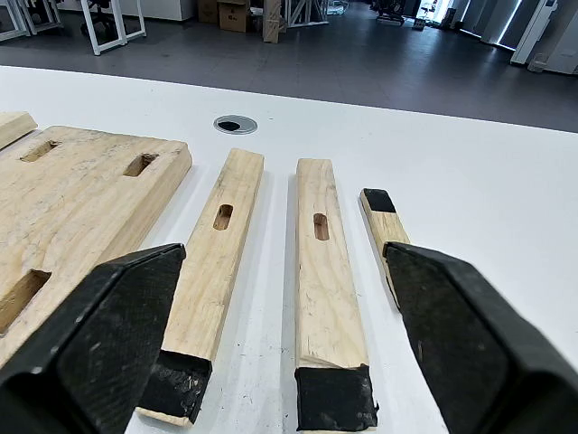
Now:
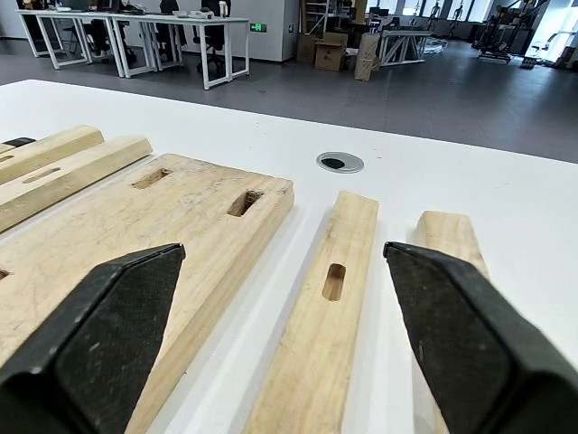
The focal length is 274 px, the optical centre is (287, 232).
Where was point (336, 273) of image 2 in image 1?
[226, 211]
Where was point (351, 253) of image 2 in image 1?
[238, 195]
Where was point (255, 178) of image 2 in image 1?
[149, 142]
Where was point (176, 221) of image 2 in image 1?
[72, 186]
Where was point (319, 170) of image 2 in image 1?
[216, 133]
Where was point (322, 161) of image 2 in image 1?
[219, 124]
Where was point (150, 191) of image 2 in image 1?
[41, 162]
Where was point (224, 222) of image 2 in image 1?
[121, 182]
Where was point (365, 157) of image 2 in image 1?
[258, 119]
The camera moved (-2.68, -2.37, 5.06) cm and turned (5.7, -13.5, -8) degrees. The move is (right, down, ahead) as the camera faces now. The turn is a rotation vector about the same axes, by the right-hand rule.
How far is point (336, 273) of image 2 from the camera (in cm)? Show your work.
In image 1: (226, 211)
Lens distortion: small
Corrected for the turn = (226, 211) rotated by (-5.7, 13.5, 8) degrees = (293, 235)
Shift in x = 293 - 336 = -43 px
Pixels from centre = 293 - 287 = 6 px
Depth = (focal length · move right - pixels from centre · move ahead) / shift = (274 · (-2.68) - 6 · 5.06) / (-43) = (-734.32 - 30.36) / (-43) = -764.68 / (-43) = 17.8 cm
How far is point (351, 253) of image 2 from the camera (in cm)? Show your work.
In image 1: (238, 195)
Lens distortion: small
Corrected for the turn = (238, 195) rotated by (-5.7, 13.5, 8) degrees = (307, 221)
Shift in x = 307 - 351 = -44 px
Pixels from centre = 307 - 287 = 20 px
Depth = (focal length · move right - pixels from centre · move ahead) / shift = (274 · (-2.68) - 20 · 5.06) / (-44) = (-734.32 - 101.2) / (-44) = -835.52 / (-44) = 19.0 cm
